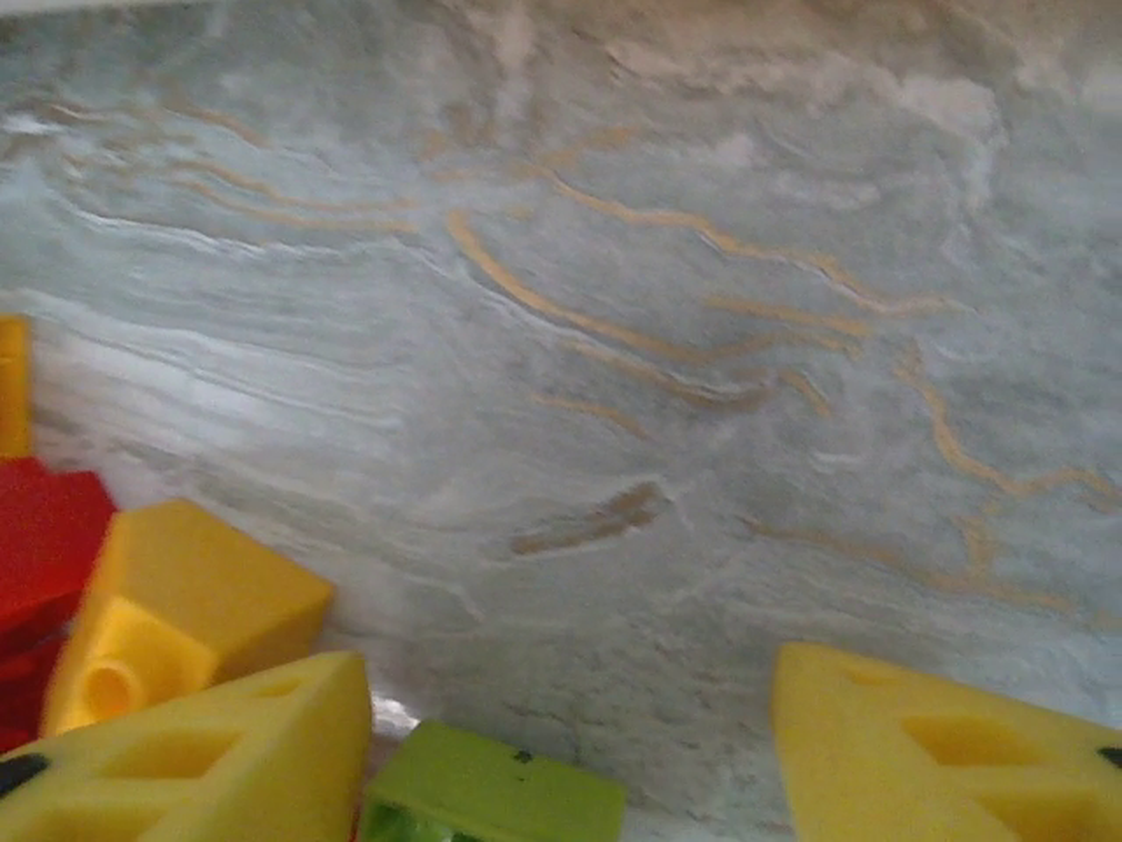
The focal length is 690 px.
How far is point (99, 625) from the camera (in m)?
0.08
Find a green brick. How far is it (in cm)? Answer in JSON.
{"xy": [491, 799], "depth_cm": 8.6}
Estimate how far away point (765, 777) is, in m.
0.10
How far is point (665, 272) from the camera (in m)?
0.10
